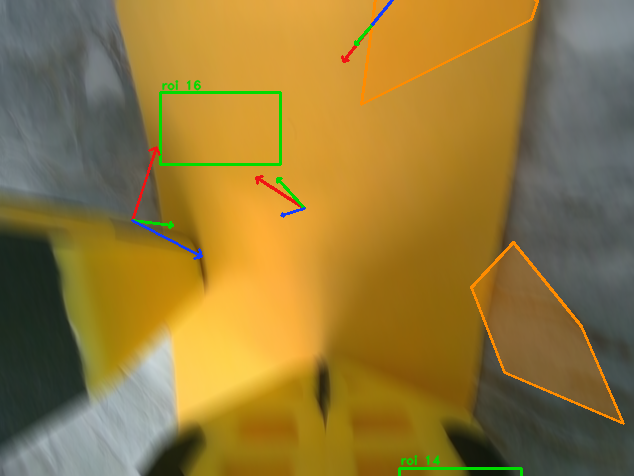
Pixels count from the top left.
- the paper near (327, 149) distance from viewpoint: 7.9 cm
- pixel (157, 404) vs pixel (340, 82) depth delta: 7.3 cm
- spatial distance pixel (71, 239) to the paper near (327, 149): 5.6 cm
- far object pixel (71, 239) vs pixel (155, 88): pixel (155, 88)
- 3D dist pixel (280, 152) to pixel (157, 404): 11.6 cm
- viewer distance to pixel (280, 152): 8.6 cm
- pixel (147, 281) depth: 9.2 cm
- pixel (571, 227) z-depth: 6.1 cm
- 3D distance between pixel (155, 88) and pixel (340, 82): 5.9 cm
